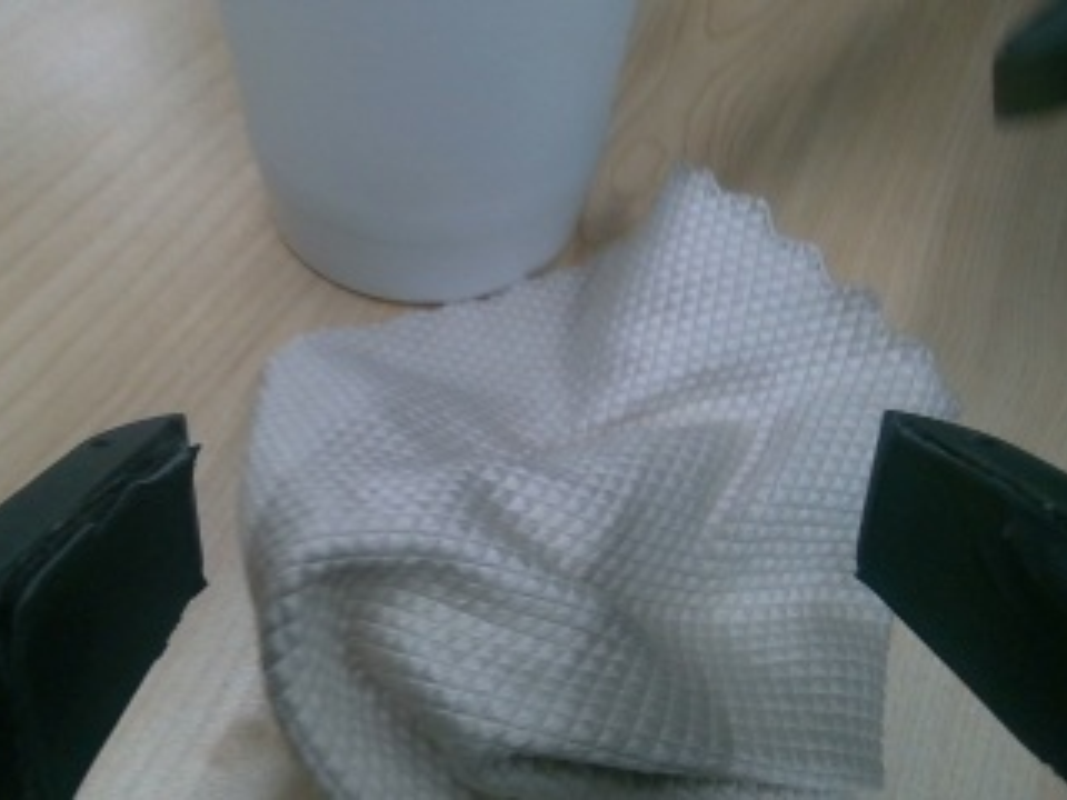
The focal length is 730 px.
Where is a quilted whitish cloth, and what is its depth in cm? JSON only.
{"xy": [561, 458], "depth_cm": 12.9}
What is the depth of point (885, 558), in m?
0.088
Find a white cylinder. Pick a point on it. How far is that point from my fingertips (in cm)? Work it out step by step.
Where the fingertips would meet: at (512, 448), depth ≈ 11.4 cm
White cylinder: at (428, 105), depth ≈ 12.5 cm
Forward = object depth - fingertip depth = 12.5 - 11.4 = 1.1 cm
Right of the fingertips ≈ -1.3 cm
Down from the fingertips ≈ -5.9 cm
Distance = sqrt(forward^2 + right^2 + down^2) = sqrt(1.1^2 + (-1.3)^2 + (-5.9)^2) = 6.1 cm
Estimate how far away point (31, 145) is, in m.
0.196
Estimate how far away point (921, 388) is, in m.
0.134
